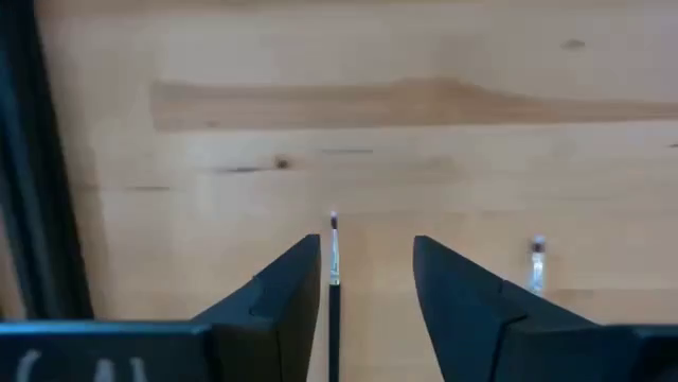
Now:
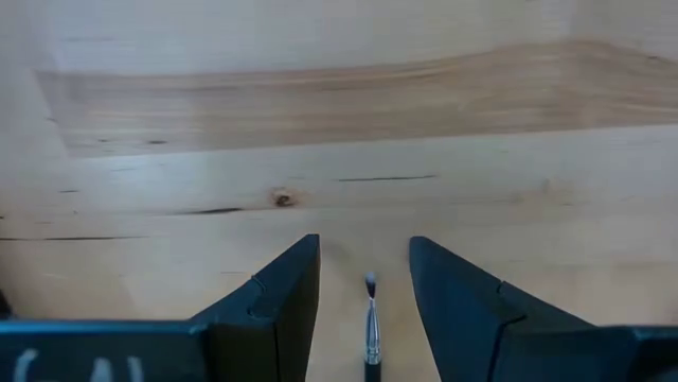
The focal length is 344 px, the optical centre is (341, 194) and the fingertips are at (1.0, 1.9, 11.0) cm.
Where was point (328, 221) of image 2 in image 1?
[311, 178]
